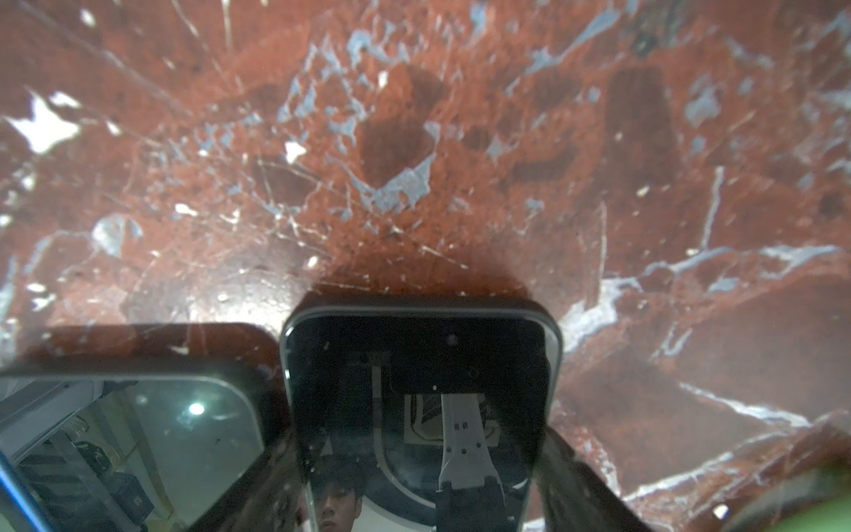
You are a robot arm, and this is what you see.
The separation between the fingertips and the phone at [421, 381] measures 2.5 cm.
